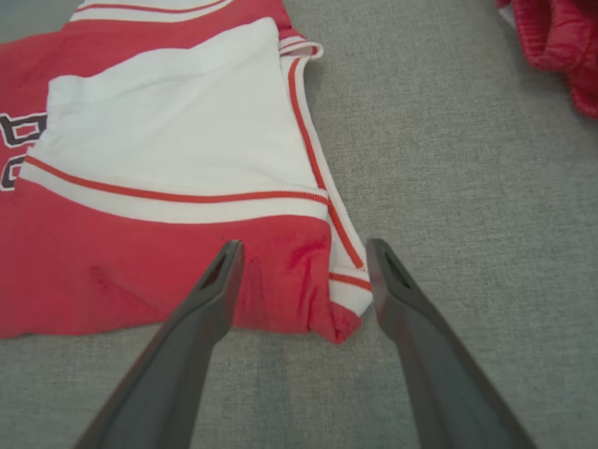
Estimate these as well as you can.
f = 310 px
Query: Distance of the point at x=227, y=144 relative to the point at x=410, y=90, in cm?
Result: About 10 centimeters apart.
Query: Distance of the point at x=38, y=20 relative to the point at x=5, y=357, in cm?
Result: About 29 centimeters apart.
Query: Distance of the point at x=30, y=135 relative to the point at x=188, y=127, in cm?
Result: About 12 centimeters apart.
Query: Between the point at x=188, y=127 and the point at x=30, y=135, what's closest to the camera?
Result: The point at x=188, y=127 is nearer.
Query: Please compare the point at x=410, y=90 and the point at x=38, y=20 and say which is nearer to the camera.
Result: The point at x=410, y=90 is the nearer one.
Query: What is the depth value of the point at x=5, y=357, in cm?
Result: Roughly 15 centimeters from the viewpoint.
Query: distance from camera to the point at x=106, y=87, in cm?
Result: Maybe 17 centimeters.
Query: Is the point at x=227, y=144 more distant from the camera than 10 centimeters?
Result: Yes
